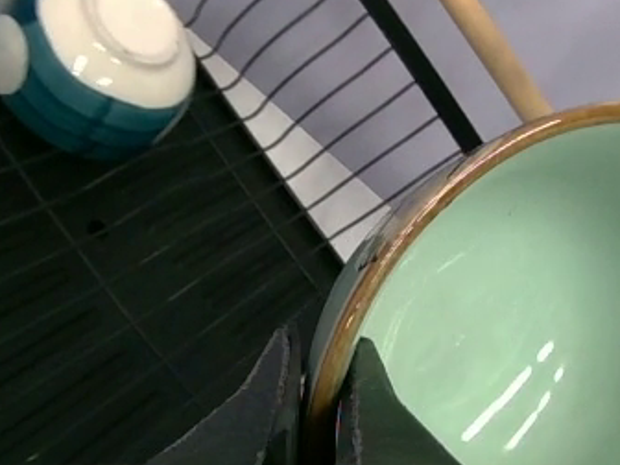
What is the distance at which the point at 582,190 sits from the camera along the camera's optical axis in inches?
5.99

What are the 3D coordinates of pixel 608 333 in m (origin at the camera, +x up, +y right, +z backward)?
(-0.025, 0.074, -0.174)

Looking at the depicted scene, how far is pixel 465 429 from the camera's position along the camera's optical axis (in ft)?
0.573

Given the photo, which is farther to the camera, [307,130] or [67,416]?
[307,130]

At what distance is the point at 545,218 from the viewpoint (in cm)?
16.0

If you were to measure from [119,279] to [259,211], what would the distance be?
0.124 m

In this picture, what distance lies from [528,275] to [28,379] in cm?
29.1

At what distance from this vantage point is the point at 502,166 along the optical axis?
5.45 inches

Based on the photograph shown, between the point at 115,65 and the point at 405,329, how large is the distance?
0.277m

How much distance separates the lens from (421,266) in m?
0.159

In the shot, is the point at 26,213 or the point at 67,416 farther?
the point at 26,213

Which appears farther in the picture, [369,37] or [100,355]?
[369,37]

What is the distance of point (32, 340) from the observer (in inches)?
15.22

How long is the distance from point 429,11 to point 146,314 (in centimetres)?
32.8

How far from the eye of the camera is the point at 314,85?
25.12 inches

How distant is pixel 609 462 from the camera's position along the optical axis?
6.78 inches

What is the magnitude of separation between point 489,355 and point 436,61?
0.467 m

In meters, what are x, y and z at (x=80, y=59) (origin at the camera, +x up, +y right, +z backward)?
(0.087, -0.116, -0.379)

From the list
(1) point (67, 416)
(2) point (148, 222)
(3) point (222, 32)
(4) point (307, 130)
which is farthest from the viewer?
(4) point (307, 130)

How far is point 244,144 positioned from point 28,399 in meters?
0.243

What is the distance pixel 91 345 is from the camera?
1.331ft

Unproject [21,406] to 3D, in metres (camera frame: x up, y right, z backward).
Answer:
(-0.088, -0.144, -0.368)

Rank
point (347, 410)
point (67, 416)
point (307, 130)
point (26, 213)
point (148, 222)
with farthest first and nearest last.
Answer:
point (307, 130)
point (148, 222)
point (26, 213)
point (67, 416)
point (347, 410)
